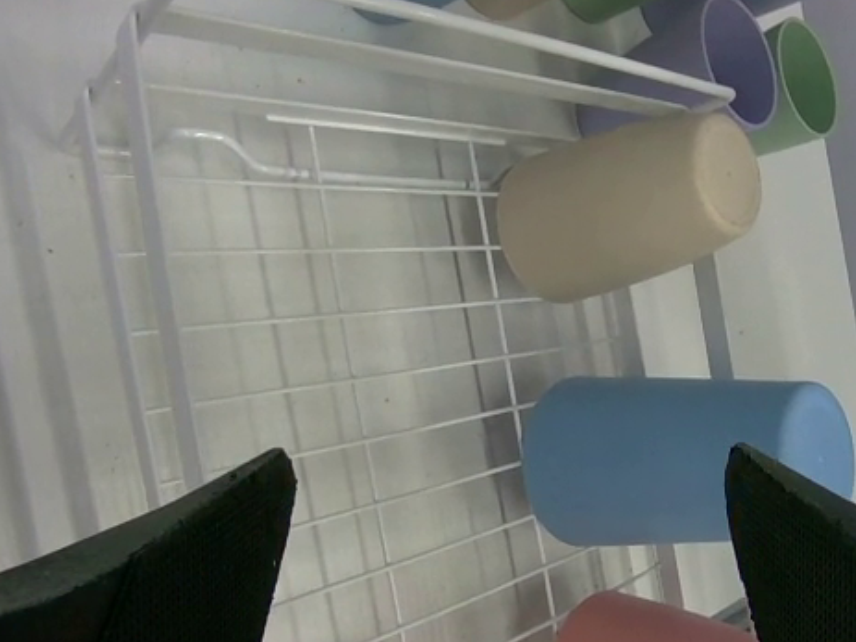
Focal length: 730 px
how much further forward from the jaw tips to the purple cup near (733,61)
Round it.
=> 35 centimetres
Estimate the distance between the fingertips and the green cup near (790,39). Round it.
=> 45 centimetres
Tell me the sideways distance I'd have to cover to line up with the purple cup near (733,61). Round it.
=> 14 centimetres right
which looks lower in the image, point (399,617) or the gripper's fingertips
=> Point (399,617)
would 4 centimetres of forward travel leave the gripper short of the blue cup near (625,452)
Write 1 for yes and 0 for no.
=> 1
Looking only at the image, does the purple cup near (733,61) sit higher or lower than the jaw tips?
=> Higher
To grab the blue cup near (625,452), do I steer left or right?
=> Right
